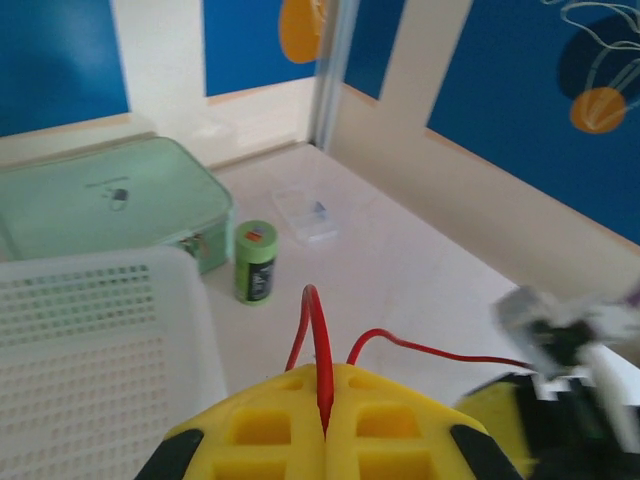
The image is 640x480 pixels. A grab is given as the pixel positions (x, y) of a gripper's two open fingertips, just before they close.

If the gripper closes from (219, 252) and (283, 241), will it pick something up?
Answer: Yes

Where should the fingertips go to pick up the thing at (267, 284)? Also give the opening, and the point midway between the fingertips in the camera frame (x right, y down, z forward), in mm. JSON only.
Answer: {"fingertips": [[225, 249], [284, 254]], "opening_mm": 71, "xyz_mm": [-79, 16, 476]}

